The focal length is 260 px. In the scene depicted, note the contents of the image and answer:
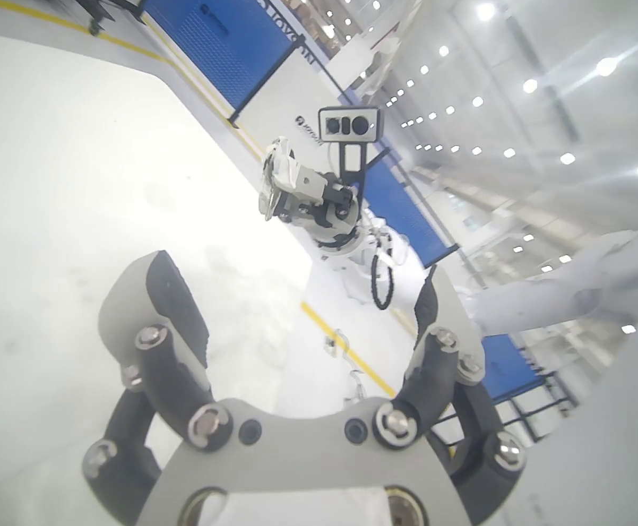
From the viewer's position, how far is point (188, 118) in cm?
57.3

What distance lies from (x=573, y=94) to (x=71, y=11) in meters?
5.896

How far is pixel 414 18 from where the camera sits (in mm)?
4840

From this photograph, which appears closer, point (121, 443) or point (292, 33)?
point (121, 443)

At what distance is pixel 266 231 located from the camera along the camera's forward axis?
23.18 inches

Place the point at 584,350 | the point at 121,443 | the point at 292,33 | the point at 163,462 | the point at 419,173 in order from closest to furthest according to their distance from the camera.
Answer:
1. the point at 121,443
2. the point at 163,462
3. the point at 292,33
4. the point at 584,350
5. the point at 419,173

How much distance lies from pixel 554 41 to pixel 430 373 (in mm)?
5343

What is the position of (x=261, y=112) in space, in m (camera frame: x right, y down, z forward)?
(-0.648, -1.714, 2.792)

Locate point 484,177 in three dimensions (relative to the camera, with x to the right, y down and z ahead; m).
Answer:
(4.245, -2.181, 6.412)

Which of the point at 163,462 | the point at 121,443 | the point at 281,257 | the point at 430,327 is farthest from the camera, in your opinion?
the point at 281,257

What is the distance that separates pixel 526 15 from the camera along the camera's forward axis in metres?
3.127

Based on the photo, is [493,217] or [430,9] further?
[493,217]

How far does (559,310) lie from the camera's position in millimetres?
409

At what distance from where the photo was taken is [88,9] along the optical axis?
58.04 inches

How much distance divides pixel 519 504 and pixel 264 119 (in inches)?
130.18

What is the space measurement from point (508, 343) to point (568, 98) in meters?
3.751

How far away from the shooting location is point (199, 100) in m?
2.639

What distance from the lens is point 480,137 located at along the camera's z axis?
579.0cm

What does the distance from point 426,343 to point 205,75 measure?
12.246ft

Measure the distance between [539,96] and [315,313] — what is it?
522.3cm

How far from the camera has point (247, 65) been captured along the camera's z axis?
2.660m

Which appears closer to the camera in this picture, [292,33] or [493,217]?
[292,33]

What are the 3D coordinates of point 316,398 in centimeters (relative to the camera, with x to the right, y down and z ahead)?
(-1.5, 71.9, 134.8)
